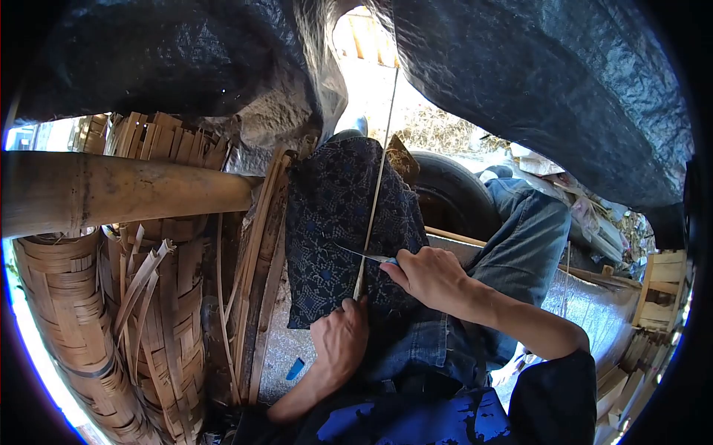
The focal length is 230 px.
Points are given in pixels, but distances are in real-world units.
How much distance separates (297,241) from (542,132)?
588 millimetres

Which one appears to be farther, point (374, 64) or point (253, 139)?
point (374, 64)

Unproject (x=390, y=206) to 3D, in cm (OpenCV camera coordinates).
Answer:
(6.5, -1.1, 38.1)

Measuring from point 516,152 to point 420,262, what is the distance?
0.98 meters

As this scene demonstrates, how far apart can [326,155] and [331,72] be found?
339 millimetres

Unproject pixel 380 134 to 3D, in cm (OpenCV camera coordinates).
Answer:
(12.4, -34.0, 94.1)

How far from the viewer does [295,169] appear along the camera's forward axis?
0.40m

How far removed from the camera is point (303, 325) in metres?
0.35

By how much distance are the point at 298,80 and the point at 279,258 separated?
15.42 inches

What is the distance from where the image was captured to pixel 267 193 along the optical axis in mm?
473

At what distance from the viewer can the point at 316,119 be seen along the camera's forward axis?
0.52 metres

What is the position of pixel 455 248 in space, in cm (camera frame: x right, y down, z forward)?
(21.8, 7.4, 44.3)

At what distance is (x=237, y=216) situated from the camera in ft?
1.80

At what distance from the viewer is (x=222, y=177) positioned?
35.3 centimetres

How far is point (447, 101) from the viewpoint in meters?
0.48

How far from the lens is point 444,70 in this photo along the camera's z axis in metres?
0.38

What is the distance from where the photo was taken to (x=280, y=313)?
1.657ft

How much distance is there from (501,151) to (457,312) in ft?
3.52

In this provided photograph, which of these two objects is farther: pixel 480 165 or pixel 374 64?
pixel 374 64

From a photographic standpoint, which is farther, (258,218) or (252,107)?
(252,107)

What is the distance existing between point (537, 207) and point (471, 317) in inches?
14.07

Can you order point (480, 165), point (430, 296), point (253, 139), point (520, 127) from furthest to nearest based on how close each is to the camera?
point (480, 165) > point (253, 139) > point (520, 127) > point (430, 296)

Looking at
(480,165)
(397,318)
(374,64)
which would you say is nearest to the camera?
(397,318)
